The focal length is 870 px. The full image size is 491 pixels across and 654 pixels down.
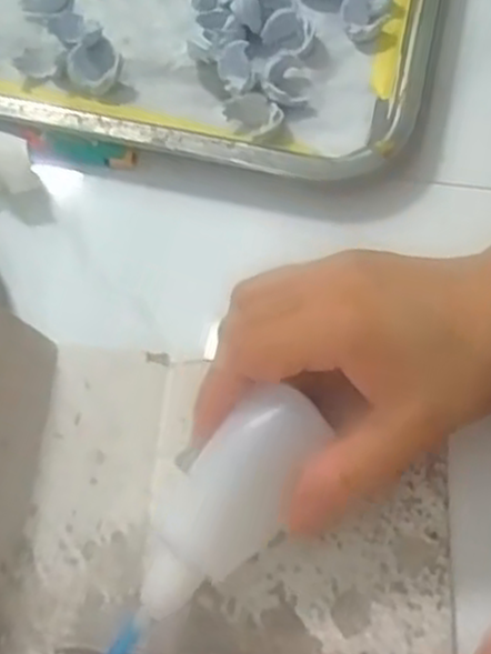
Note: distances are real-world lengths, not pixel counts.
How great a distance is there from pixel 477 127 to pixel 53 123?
19.7 cm

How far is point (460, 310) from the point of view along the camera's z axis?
0.30 meters

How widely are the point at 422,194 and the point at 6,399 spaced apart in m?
0.19

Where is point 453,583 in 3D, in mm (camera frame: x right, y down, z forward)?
(75, 90, 327)

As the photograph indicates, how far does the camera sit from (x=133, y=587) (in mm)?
333

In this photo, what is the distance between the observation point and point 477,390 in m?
0.30

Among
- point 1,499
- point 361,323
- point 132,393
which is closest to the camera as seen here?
point 361,323

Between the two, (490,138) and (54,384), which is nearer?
(54,384)

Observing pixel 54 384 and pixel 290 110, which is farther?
pixel 290 110

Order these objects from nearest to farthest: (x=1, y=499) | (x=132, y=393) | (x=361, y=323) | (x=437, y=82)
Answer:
(x=361, y=323) < (x=1, y=499) < (x=132, y=393) < (x=437, y=82)

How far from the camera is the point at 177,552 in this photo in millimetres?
312

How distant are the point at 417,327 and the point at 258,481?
0.08 meters

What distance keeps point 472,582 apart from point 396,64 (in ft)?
0.76

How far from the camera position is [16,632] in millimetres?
327

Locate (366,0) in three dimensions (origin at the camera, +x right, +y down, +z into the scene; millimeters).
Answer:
(61, -166, 419)

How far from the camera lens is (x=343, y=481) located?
1.023 feet

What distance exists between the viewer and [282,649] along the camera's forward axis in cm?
32.2

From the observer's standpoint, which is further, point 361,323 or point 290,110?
point 290,110

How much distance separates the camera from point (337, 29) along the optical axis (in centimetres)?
42.0

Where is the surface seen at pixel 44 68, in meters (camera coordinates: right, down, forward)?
(-0.097, -0.124, 0.411)

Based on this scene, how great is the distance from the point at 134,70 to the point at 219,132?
0.07 metres

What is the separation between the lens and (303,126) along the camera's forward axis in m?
0.40
